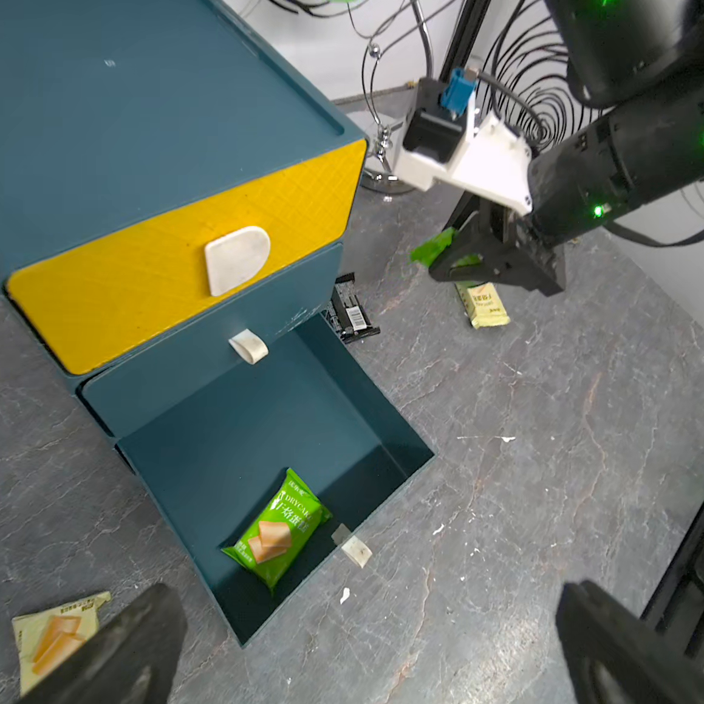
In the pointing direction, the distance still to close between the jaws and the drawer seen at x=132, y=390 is 0.140 meters.
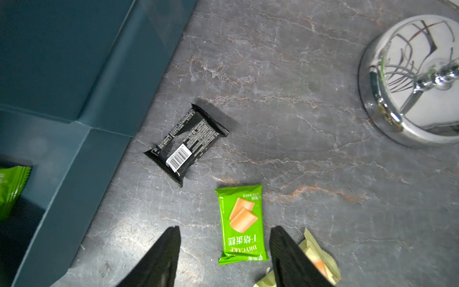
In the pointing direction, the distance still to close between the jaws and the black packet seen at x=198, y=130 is 0.096 meters.
